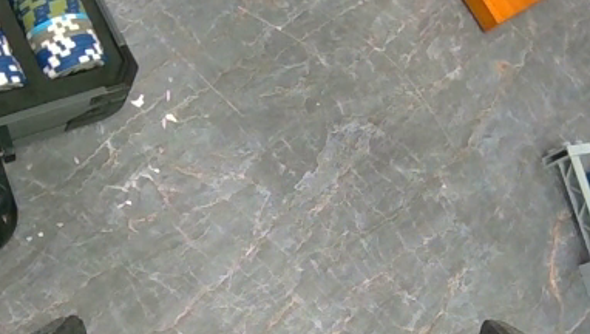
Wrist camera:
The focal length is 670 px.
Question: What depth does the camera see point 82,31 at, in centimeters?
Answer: 40.9 cm

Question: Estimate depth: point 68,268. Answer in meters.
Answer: 0.418 m

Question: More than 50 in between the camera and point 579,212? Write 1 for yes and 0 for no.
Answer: 0

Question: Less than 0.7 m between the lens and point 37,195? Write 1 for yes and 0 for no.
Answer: 1

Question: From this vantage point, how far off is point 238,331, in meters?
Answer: 0.449 m

